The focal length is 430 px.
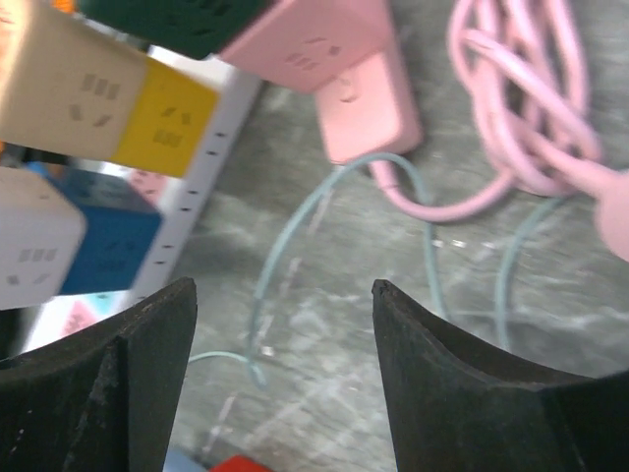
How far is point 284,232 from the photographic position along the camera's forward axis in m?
0.264

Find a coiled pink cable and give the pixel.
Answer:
(524,108)

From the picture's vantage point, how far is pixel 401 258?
0.230m

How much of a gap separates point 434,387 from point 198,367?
242 millimetres

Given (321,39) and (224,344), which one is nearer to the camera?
(321,39)

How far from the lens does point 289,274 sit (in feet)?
0.855

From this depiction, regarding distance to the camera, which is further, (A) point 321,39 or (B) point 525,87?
(A) point 321,39

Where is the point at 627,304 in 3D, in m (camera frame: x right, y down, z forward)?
(0.133, 0.029, 0.184)

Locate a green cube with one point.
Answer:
[179,14]

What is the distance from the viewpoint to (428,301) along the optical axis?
0.222 metres

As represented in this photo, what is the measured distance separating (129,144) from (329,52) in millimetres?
112

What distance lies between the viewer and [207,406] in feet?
0.927

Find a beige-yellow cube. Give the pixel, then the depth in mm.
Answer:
[72,94], 175 mm

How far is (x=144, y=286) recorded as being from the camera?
0.947 feet

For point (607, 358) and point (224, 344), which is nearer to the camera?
point (607, 358)

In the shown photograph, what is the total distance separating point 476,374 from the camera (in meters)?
0.069

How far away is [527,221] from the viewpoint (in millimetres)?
203

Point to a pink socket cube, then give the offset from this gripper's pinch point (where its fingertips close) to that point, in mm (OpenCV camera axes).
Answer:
(318, 39), offset (13, -105, 39)

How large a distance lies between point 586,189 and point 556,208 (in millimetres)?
34

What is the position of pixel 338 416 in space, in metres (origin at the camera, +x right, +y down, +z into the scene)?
(0.013, 0.101, 0.240)
